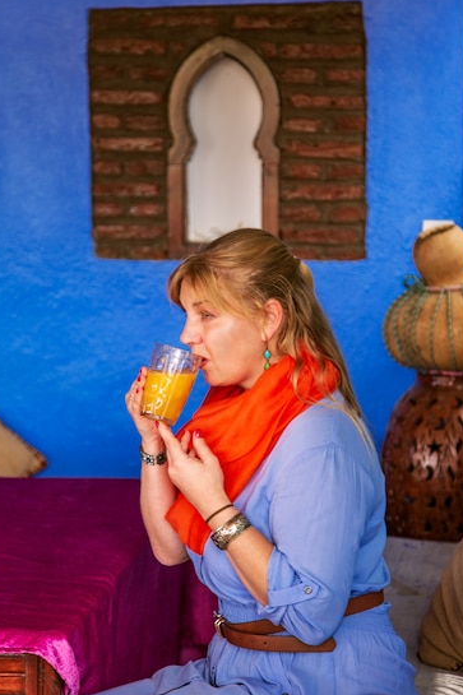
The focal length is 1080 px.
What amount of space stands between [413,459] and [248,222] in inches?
53.4

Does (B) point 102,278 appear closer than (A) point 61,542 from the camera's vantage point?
No

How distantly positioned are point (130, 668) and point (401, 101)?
2816 mm

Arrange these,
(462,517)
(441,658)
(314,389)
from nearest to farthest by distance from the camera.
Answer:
(314,389) < (441,658) < (462,517)

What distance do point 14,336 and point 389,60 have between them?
1933mm

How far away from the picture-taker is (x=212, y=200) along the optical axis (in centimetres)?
458

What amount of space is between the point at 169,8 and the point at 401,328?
1.65 metres

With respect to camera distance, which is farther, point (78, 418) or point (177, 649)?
point (78, 418)

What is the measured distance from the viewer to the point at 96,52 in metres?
4.47

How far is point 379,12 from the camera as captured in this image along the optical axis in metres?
4.29

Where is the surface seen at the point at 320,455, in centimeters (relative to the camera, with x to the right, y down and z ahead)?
(14, 18, 175)

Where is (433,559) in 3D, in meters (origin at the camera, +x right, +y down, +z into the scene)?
(0.58, 0.61, 3.14)

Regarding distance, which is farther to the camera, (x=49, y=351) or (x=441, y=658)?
(x=49, y=351)

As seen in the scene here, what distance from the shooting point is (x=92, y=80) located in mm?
4487

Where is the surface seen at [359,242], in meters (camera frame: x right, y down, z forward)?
(0.52, -0.43, 4.41)

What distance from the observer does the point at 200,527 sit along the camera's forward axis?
1876mm

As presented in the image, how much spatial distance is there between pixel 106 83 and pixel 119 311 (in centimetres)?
94

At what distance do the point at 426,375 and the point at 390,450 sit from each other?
30 centimetres

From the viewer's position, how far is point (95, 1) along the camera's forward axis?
4.46 m

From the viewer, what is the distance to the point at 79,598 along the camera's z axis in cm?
199

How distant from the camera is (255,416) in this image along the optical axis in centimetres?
187

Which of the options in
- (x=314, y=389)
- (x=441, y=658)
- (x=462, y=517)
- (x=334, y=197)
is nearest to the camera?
(x=314, y=389)

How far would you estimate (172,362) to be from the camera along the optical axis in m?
1.97
